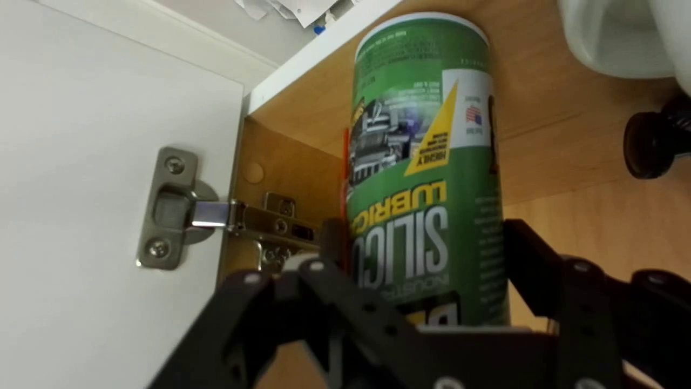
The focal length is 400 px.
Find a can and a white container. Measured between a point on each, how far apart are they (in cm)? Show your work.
Can: pixel (427, 124), depth ≈ 14.8 cm
White container: pixel (621, 43), depth ≈ 16.1 cm
Offset in the image plane ≈ 8.8 cm
Depth offset = 16.1 - 14.8 = 1.3 cm
Total distance = sqrt(offset in the image plane^2 + depth offset^2) = sqrt(8.8^2 + 1.3^2) = 8.9 cm
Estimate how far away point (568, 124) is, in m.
0.25
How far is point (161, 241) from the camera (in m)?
0.20
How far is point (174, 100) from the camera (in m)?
0.22
